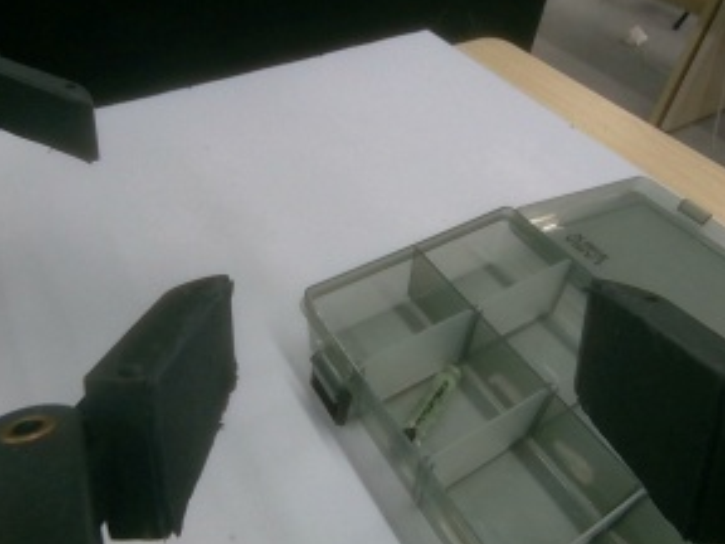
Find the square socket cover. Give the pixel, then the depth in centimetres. I don't see a square socket cover.
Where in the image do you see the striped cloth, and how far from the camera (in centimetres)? The camera can't see the striped cloth from here.
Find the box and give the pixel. (378, 303)
